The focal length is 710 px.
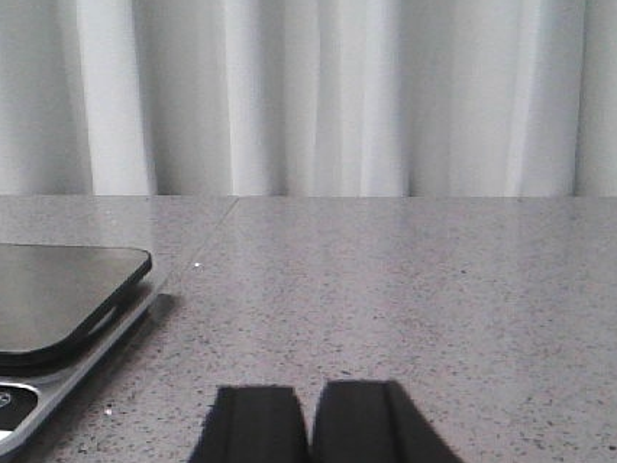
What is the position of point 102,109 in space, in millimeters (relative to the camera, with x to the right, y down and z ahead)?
(-210, -125, 727)

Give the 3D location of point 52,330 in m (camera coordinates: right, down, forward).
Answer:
(-0.123, 0.048, 0.341)

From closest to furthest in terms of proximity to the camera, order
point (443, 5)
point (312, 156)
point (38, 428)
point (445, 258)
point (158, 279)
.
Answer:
point (38, 428)
point (158, 279)
point (445, 258)
point (443, 5)
point (312, 156)

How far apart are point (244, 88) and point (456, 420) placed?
45.7 centimetres

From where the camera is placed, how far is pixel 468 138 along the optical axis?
0.715 meters

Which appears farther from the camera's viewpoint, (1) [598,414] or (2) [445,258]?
(2) [445,258]

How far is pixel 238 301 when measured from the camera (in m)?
0.466

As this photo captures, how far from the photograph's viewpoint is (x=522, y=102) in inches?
27.01

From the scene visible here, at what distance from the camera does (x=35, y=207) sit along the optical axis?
700mm

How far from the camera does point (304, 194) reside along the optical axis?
2.445ft

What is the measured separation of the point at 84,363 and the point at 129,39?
441 millimetres

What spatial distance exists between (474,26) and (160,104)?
318mm

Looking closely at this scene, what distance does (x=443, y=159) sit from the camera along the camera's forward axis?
72.4cm

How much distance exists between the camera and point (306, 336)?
0.416 metres

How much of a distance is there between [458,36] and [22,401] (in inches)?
20.91

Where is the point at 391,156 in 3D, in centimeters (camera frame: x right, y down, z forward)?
(8.3, -7.4, 71.3)

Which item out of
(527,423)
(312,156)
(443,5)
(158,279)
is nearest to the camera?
(527,423)

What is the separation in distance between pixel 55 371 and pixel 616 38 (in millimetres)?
582

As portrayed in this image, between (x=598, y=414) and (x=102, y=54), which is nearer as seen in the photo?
(x=598, y=414)

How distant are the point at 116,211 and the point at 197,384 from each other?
14.14 inches

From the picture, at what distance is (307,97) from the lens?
720 mm

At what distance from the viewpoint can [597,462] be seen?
0.298m

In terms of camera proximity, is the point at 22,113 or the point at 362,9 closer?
the point at 362,9
